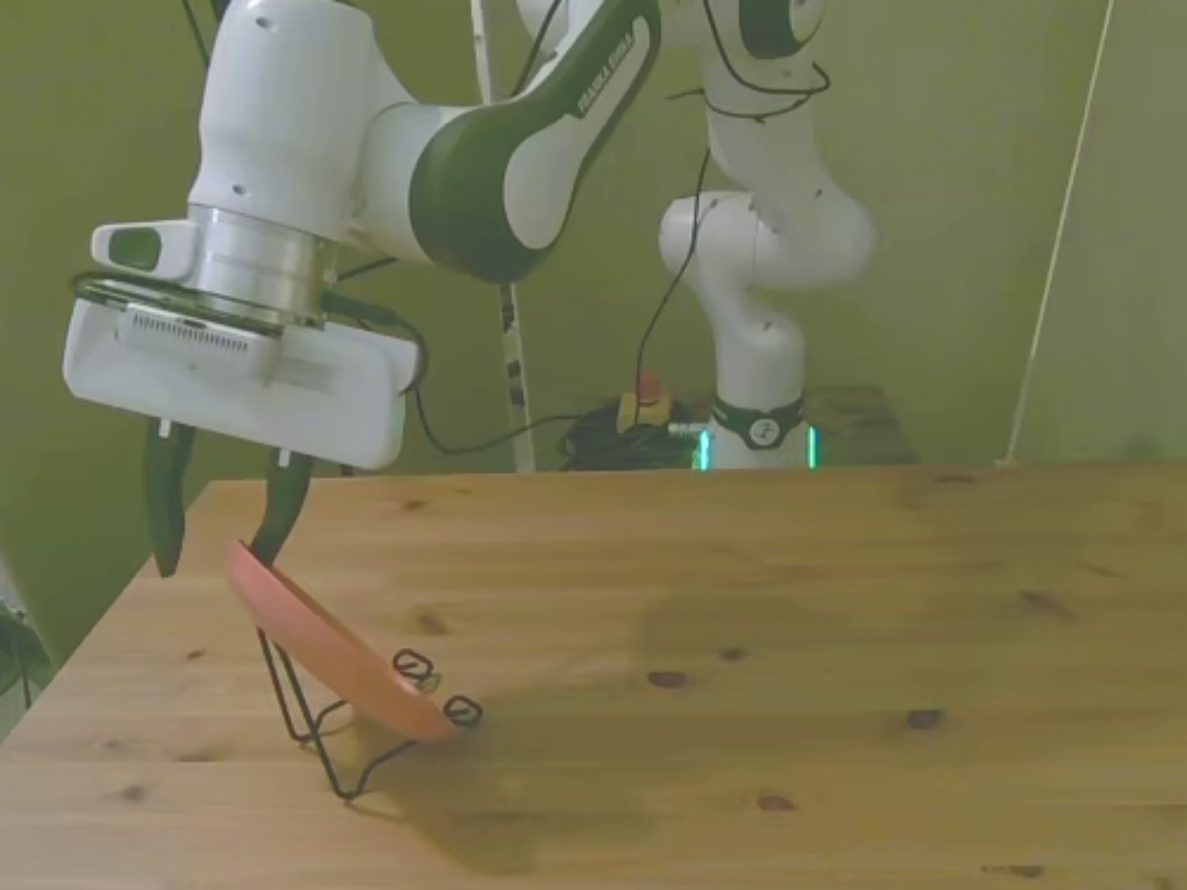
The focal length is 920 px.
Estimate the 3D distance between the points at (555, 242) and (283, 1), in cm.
18.9
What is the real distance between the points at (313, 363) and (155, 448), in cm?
11.4
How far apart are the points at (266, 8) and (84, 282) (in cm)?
18.5
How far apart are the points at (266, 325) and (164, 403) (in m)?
0.081
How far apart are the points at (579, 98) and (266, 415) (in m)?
0.269
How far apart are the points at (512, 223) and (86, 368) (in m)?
0.267
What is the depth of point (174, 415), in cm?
55.5
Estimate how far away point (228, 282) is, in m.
0.504
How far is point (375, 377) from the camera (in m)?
0.536
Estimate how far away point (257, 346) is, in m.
0.538
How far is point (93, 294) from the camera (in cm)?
52.7
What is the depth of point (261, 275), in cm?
50.7
